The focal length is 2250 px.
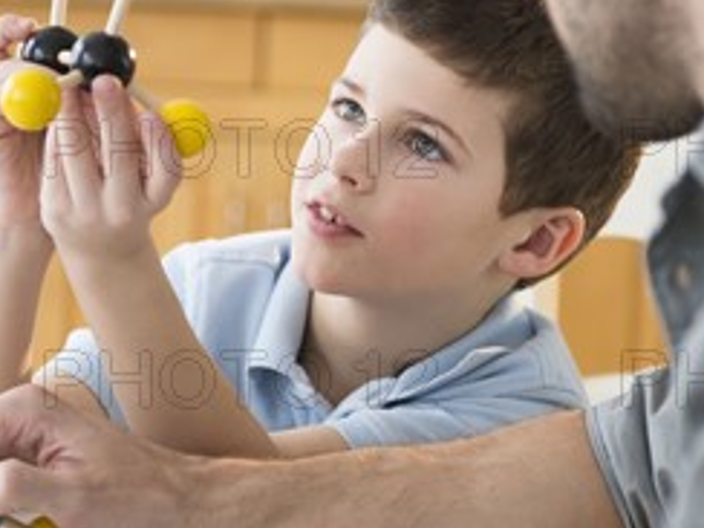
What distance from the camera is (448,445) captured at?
1.26 meters

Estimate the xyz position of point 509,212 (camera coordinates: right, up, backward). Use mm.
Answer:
(115, 38, -1648)

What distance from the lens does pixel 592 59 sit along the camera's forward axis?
3.26 ft

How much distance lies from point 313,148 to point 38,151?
11.4 inches

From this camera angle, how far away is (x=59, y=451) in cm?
116

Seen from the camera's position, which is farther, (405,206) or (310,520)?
(405,206)

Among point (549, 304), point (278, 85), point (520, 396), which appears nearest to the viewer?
point (520, 396)

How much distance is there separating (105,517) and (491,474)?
217mm

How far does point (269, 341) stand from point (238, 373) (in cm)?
4

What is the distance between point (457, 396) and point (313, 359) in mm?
174

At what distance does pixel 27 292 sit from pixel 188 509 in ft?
1.00

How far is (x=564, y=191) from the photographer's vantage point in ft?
5.51

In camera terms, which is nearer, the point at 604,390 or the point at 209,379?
the point at 209,379

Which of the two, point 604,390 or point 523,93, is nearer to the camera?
point 523,93

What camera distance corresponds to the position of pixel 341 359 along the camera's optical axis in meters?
1.63

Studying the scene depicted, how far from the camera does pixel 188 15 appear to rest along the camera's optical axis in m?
3.39

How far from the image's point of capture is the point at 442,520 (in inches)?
46.8

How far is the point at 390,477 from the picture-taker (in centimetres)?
120

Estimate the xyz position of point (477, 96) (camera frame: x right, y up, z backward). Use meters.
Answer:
(0.09, 0.12, -1.60)

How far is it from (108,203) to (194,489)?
192 millimetres

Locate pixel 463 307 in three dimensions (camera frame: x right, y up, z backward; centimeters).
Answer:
(8, -3, -166)

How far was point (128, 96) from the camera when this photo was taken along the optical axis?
1.21 m

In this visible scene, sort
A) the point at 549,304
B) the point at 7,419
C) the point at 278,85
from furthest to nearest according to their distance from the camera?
the point at 278,85, the point at 549,304, the point at 7,419
